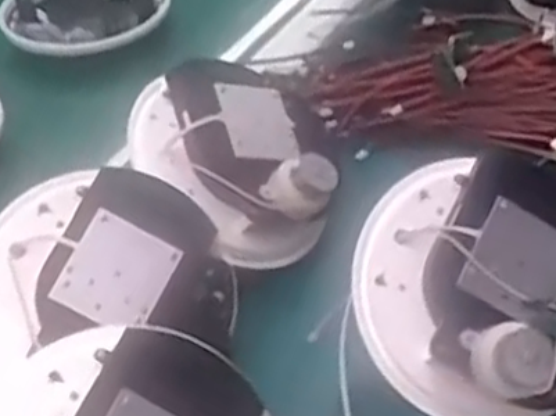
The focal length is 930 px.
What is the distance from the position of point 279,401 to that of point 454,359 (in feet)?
0.36

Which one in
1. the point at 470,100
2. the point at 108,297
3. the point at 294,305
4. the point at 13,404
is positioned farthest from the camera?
the point at 470,100

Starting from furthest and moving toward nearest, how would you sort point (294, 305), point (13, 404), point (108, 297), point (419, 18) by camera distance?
point (419, 18)
point (294, 305)
point (108, 297)
point (13, 404)

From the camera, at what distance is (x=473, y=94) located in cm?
57.8

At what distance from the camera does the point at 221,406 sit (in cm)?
37.1

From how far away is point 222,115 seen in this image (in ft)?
1.59

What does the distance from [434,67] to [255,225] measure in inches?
6.97

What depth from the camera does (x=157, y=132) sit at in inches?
19.50

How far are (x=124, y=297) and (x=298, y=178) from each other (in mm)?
119

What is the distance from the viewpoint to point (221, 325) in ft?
1.45

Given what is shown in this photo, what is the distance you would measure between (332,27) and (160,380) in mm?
394

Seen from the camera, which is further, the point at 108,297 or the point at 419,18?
the point at 419,18

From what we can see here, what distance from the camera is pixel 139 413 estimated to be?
34.8 centimetres

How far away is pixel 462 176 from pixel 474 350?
8.5 centimetres

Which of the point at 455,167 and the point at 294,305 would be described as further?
the point at 294,305

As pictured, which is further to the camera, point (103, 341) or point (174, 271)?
point (174, 271)

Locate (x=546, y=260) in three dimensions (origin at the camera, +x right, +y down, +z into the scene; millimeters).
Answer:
(120, 23, 416)

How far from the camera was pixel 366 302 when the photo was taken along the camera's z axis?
425 millimetres

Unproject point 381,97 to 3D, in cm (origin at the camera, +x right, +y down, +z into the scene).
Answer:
(6.7, -7.1, 59.5)

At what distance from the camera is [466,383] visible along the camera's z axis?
418 mm

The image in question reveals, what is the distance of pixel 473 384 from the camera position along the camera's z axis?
0.42m

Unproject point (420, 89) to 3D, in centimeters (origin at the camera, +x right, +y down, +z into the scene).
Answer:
(9.1, -7.5, 58.8)

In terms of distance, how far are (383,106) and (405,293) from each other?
194 mm
